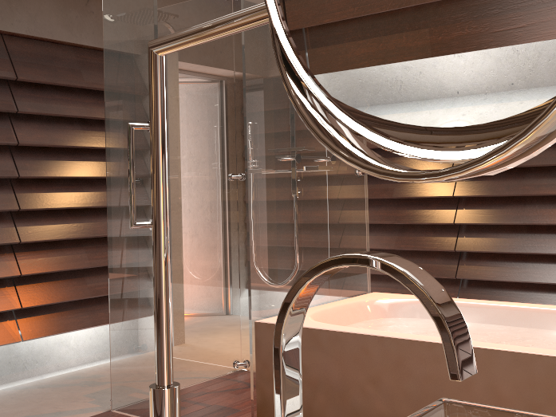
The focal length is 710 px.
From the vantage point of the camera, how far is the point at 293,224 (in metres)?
3.08

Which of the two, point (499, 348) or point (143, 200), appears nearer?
point (499, 348)

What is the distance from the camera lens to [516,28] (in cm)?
27

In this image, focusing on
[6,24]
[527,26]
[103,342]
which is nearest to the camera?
[527,26]

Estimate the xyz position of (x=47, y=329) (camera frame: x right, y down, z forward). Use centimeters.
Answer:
(-137, 72, 433)

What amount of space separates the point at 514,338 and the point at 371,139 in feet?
8.61

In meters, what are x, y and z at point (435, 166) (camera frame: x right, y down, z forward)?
(1.12, -0.30, 4.96)

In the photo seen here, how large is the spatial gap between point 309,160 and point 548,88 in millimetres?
2902

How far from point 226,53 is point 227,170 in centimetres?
67

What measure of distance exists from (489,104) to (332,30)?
81 mm

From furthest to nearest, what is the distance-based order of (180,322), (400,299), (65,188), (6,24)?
1. (65,188)
2. (6,24)
3. (180,322)
4. (400,299)

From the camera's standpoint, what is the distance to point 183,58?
12.4ft

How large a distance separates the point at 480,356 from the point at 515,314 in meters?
0.83

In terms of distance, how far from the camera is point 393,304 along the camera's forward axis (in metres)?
3.31

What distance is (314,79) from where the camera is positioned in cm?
34

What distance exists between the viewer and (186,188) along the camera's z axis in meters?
3.80

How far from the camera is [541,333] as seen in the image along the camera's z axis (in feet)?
9.24

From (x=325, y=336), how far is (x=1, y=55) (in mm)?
2713

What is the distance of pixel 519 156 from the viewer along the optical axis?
0.26 metres

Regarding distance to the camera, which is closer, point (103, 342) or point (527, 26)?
point (527, 26)

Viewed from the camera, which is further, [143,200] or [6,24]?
[6,24]

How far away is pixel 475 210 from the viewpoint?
4820 mm

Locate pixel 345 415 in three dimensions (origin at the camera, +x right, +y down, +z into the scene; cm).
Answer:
(24, 75, 259)
